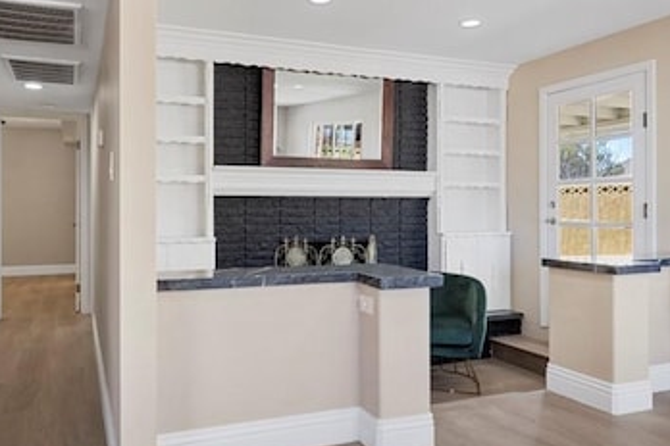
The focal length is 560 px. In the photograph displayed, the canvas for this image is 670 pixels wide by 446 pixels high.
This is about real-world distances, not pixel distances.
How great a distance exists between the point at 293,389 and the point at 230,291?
55cm

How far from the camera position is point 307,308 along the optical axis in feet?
8.49

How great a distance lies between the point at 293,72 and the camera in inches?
169

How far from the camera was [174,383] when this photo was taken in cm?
235

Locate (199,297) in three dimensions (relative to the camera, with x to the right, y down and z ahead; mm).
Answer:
(-585, 315, 2370)

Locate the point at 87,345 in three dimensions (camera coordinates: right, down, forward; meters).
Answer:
(-2.02, 0.99, 4.45)

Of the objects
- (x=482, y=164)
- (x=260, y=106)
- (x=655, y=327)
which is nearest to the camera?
(x=655, y=327)

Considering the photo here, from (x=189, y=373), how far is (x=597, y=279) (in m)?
2.30

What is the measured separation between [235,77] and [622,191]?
294cm

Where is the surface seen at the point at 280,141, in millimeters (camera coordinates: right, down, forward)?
(-436, -633, 4311)

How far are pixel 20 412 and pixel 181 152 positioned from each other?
1.98 metres

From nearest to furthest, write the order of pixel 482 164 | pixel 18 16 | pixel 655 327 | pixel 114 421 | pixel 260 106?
1. pixel 114 421
2. pixel 18 16
3. pixel 655 327
4. pixel 260 106
5. pixel 482 164

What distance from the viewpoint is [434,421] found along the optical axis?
292cm

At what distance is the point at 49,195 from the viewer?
854 centimetres

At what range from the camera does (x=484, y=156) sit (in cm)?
512

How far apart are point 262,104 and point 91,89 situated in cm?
148

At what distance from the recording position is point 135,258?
1.98 m

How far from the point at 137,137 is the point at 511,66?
3.95 meters

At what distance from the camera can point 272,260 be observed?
175 inches

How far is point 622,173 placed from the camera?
166 inches

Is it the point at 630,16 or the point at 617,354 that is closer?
the point at 617,354

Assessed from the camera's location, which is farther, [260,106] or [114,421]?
[260,106]

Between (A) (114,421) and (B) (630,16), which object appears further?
(B) (630,16)
